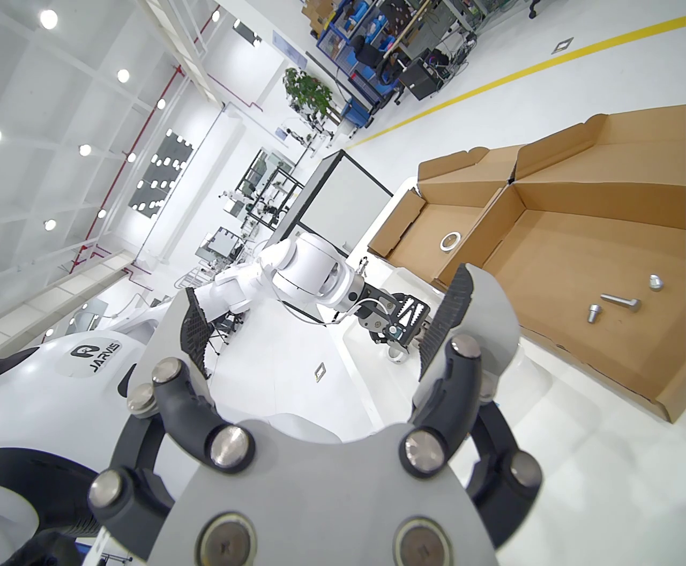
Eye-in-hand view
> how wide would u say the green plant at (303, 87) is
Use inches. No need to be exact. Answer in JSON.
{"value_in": 22}
